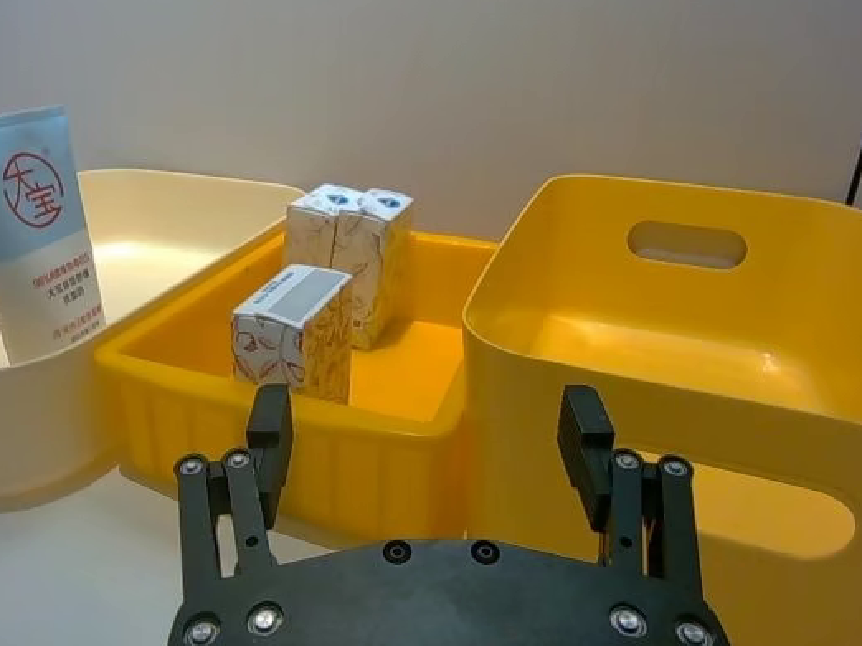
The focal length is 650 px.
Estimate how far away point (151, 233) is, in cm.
62.5
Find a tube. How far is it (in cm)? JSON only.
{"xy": [12, 161], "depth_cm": 31.0}
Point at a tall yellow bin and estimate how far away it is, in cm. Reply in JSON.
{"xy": [735, 321], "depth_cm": 47.2}
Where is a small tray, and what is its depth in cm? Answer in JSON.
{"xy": [375, 473], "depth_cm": 27.4}
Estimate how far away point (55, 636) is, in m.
0.251
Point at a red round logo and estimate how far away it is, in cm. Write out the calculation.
Pixel: (33, 192)
Opposite edges: (33, 154), (33, 225)
Size in the image = 225 - 154 = 71 px
True size ≈ 3.6 cm
Depth = focal length * true size / size in the image = 650 * 3.6 / 71 = 33.0 cm
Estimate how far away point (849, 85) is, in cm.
40.4
